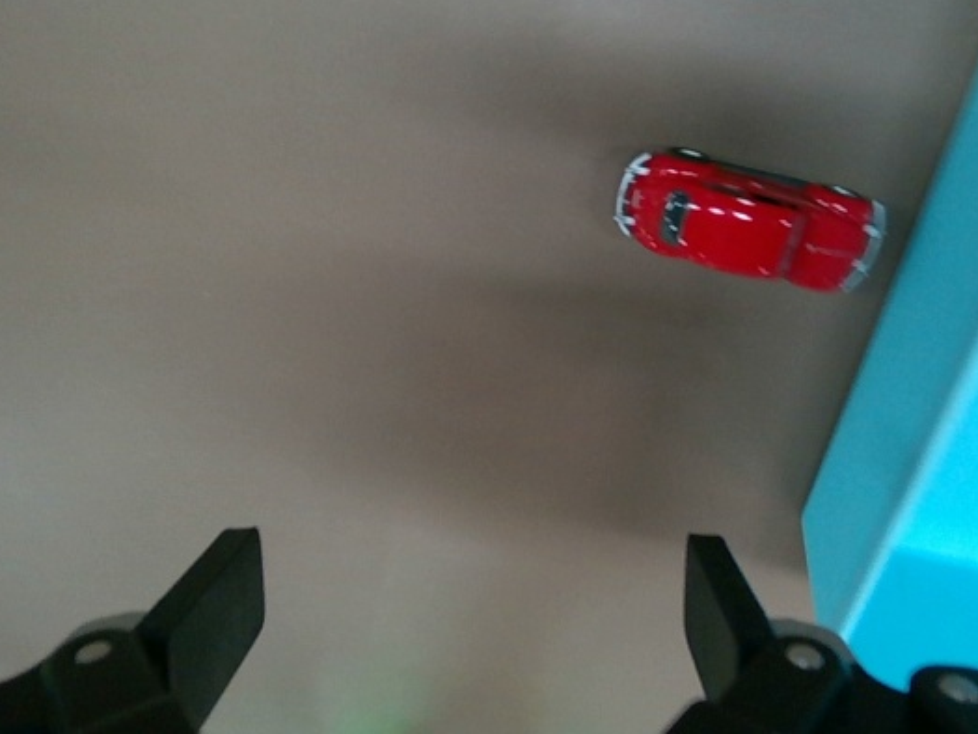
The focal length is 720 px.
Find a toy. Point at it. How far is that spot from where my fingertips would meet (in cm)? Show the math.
Where the fingertips would meet: pixel (480, 552), depth ≈ 16.4 cm
Toy: pixel (723, 217), depth ≈ 29.7 cm
Ahead = object depth − fingertip depth = 29.7 − 16.4 = 13.3 cm
Right of the fingertips ≈ 9.1 cm
Down from the fingertips ≈ -9.0 cm
Straight-line distance = √(ahead² + right² + down²) = √(13.3² + 9.1² + (-9.0)²) = 18.5 cm
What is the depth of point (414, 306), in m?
0.379
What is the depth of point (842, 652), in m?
0.108
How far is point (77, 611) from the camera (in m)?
0.524
